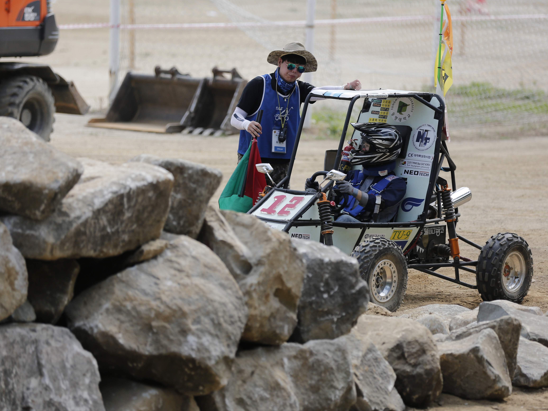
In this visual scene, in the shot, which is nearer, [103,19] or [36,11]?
[36,11]

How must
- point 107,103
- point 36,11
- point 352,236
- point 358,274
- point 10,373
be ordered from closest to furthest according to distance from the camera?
point 10,373 → point 358,274 → point 352,236 → point 36,11 → point 107,103

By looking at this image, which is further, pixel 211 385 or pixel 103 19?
pixel 103 19

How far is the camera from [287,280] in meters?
7.56

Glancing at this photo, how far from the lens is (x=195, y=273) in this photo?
7066mm

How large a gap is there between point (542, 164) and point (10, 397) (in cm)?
2109

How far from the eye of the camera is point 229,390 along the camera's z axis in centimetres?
725

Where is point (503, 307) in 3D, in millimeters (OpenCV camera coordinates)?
(1465, 650, 10110)

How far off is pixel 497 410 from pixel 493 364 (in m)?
0.28

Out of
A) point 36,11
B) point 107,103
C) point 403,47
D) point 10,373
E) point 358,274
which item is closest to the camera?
point 10,373

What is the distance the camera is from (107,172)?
7148mm

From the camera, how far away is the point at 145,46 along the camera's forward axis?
201 ft

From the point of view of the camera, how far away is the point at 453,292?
14180 millimetres

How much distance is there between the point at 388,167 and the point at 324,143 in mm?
16483

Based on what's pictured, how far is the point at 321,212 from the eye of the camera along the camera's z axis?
1194 cm

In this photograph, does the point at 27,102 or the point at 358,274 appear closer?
the point at 358,274

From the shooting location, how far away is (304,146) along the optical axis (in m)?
29.0

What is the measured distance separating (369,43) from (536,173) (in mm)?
37921

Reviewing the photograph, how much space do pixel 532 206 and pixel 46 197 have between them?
15221 mm

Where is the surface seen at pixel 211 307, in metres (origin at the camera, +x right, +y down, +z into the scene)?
(-0.27, 0.44, 6.85)

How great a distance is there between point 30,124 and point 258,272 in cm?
1908

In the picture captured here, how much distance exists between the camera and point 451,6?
60.7 m

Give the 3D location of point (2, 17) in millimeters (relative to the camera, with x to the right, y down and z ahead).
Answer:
(-4013, -2780, 23420)
